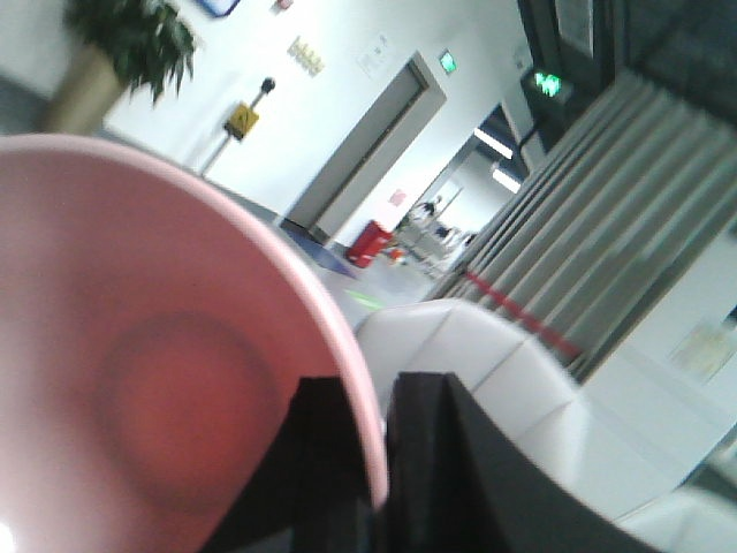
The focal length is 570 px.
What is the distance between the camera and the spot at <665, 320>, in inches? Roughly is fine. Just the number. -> 102
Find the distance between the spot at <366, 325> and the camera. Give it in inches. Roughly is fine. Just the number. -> 42
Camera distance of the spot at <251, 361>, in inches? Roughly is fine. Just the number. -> 6
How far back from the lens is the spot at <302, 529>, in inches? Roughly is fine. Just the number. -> 3
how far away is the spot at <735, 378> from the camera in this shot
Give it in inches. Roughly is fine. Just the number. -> 94
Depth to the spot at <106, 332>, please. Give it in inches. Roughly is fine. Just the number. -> 6
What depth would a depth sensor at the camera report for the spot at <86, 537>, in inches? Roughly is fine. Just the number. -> 6
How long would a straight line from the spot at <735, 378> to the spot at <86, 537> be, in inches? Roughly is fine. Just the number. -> 110
